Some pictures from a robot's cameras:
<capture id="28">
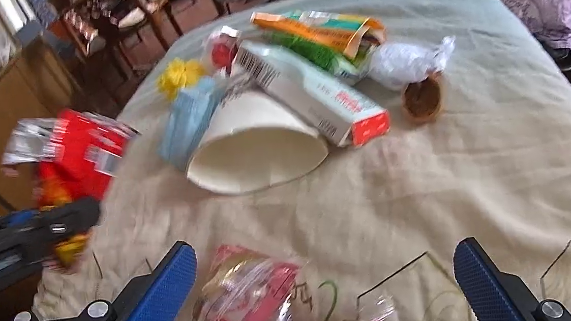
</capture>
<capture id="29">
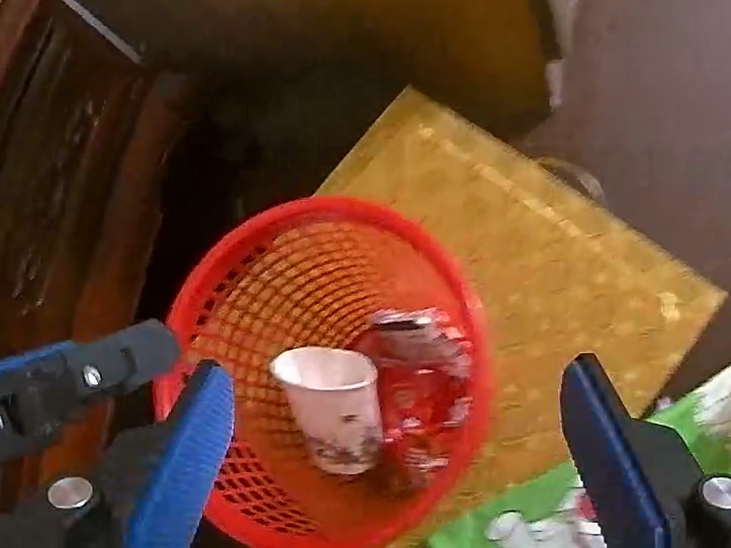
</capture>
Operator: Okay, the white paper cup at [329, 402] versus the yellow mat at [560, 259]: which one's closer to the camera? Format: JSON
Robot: {"value": "white paper cup"}
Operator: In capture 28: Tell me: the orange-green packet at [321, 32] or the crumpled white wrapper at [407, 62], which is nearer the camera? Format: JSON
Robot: {"value": "crumpled white wrapper"}
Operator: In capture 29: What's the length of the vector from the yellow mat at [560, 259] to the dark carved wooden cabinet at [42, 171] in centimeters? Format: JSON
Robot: {"value_cm": 46.6}
